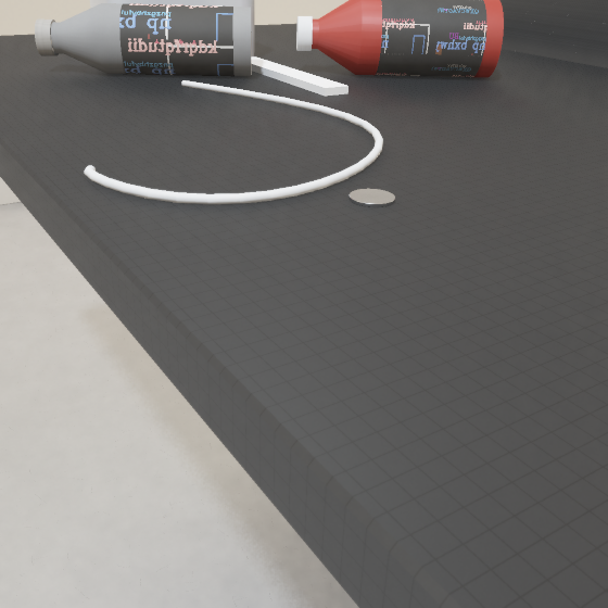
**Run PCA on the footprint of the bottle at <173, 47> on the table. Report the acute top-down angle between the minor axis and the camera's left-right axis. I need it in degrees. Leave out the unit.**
86

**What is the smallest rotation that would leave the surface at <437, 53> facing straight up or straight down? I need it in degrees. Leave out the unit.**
73

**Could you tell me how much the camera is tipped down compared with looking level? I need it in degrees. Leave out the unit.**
28

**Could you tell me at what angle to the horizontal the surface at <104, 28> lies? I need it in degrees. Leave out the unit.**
66

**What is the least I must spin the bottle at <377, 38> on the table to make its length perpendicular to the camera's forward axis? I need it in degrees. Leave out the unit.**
3

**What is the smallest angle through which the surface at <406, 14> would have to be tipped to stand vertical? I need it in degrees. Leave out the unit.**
38

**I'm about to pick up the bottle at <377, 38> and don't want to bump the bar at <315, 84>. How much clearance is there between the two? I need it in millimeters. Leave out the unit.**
16

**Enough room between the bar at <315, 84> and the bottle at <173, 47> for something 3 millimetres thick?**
yes

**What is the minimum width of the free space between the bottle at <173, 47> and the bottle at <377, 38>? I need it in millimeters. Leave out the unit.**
42

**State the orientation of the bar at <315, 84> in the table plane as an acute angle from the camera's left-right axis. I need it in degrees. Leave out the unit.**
59

